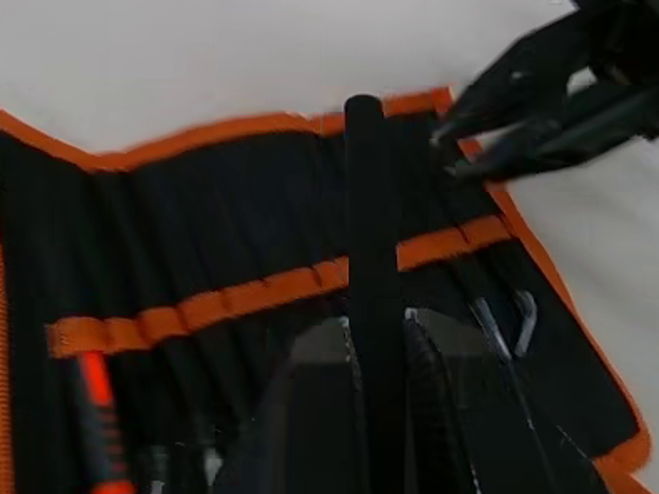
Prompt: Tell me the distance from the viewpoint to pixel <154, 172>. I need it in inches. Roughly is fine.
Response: Estimated at 9 in.

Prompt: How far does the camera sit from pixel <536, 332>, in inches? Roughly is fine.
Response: It's about 9 in away.

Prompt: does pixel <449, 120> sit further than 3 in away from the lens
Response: yes

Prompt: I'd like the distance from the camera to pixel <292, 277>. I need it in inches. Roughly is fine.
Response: It's 9 in away.

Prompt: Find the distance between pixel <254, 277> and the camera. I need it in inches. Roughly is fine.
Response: 9 in from the camera.

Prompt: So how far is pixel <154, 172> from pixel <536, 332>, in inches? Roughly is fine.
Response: Around 6 in, point to point.

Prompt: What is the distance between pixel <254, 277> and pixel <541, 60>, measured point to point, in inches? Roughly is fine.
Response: About 4 in apart.

